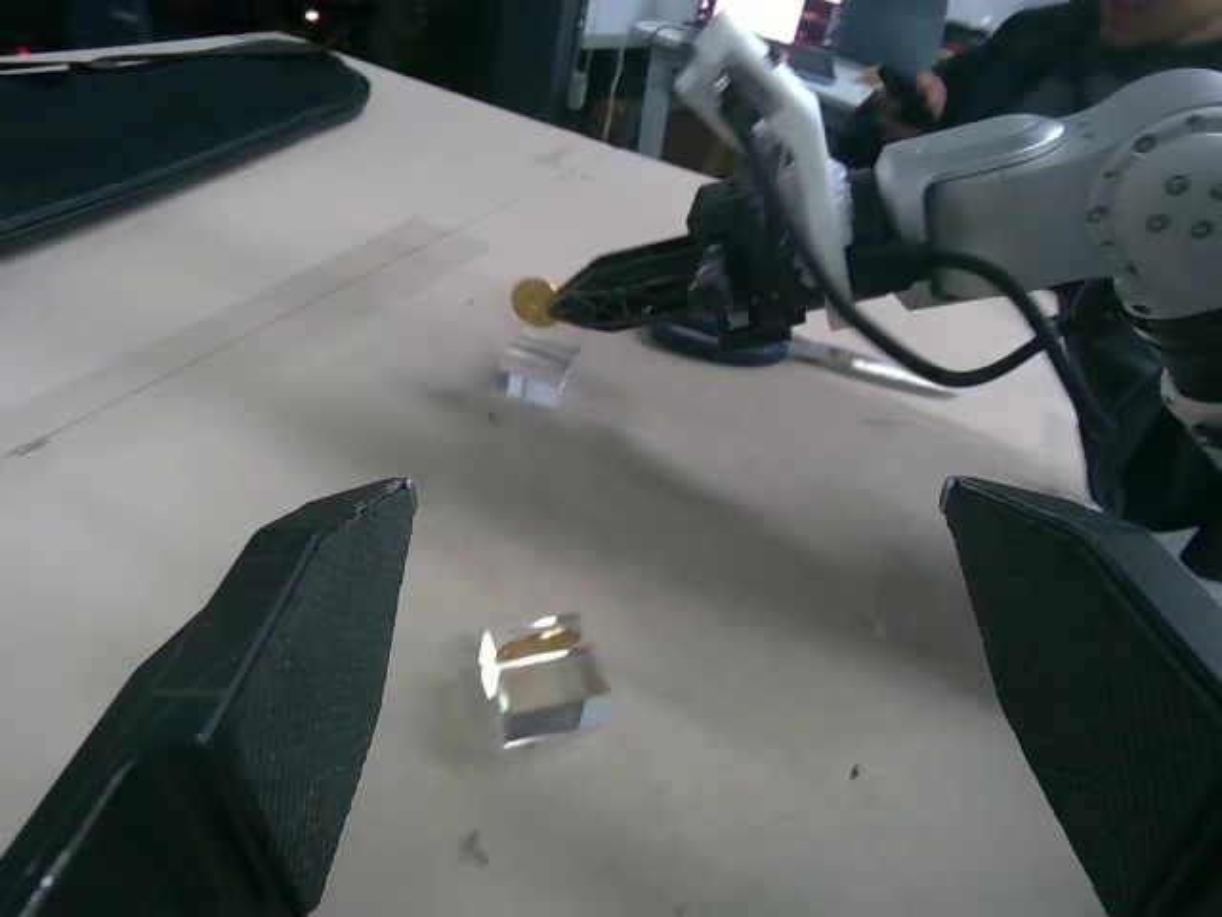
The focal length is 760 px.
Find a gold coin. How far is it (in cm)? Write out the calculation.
Location: (531, 295)
Edges: (533, 277), (533, 325)
Apparent span = 325 - 277 = 48 px
Real span: about 2.0 cm
Distance from the camera = focal length * real span / apparent span = 760 * 2.0 / 48 = 31.7 cm
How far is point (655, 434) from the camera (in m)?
0.314
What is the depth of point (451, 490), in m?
0.265
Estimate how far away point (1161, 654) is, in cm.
6.1
